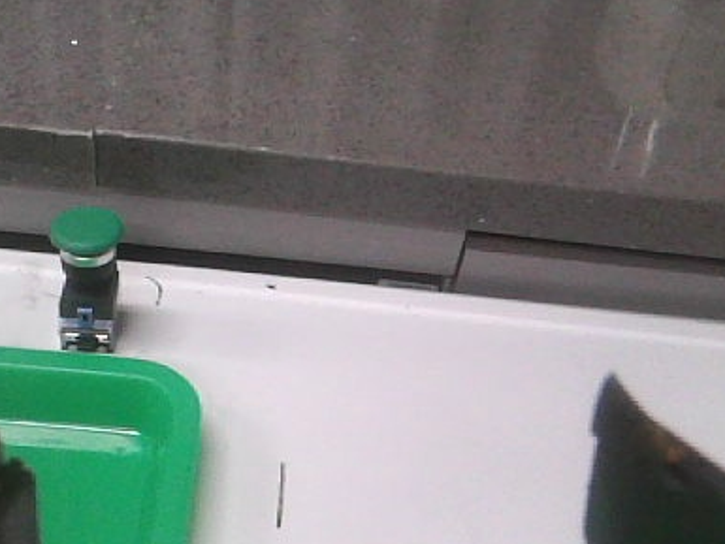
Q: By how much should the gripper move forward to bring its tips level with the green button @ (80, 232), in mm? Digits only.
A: 351
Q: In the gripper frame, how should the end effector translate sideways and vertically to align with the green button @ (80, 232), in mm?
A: left 112 and down 96
